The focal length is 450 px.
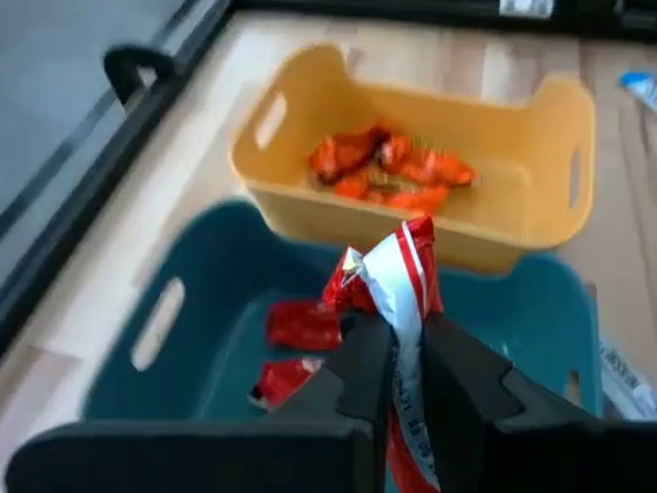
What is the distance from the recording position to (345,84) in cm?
33.7

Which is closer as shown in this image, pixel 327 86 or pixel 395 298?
pixel 395 298

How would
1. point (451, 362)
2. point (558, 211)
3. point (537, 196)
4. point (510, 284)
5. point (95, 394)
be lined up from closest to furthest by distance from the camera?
point (451, 362)
point (95, 394)
point (510, 284)
point (558, 211)
point (537, 196)

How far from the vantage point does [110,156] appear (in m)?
0.369

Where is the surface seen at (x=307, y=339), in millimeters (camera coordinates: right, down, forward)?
(-11, 54, 260)

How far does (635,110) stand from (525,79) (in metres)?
0.097

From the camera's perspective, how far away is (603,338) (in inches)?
9.70

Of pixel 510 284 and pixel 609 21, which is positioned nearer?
pixel 510 284

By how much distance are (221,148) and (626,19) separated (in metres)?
0.398

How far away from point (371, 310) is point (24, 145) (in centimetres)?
211.8

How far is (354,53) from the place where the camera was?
1.451ft

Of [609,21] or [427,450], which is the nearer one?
[427,450]

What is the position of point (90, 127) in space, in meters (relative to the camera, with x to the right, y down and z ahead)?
(-0.940, -0.472, 1.835)

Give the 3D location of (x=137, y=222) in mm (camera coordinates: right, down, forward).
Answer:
(-143, -18, 346)

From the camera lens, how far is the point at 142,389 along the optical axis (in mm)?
218

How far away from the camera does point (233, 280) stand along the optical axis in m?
0.272

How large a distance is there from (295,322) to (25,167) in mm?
1872

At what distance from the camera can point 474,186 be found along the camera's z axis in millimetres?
317

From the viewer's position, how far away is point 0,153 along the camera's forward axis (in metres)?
1.795

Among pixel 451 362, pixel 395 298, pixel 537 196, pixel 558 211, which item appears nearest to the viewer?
pixel 451 362

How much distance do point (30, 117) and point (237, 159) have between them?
206.3 centimetres

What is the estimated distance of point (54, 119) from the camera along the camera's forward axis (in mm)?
1889

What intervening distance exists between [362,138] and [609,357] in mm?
218
